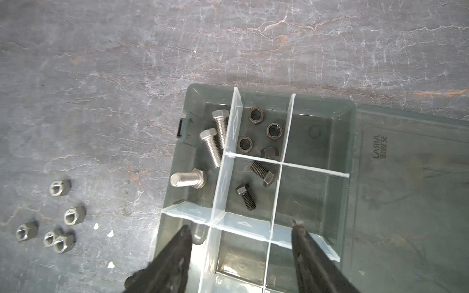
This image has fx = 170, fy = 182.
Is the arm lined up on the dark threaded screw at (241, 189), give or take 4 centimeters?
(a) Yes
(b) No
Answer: b
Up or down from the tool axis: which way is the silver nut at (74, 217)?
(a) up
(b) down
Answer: b
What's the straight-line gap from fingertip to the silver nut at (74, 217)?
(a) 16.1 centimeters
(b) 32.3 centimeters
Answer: b
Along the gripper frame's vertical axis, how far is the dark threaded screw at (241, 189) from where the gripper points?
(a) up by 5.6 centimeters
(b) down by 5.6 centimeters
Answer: b
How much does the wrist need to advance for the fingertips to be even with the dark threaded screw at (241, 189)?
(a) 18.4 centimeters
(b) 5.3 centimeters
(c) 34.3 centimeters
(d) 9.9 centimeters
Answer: d
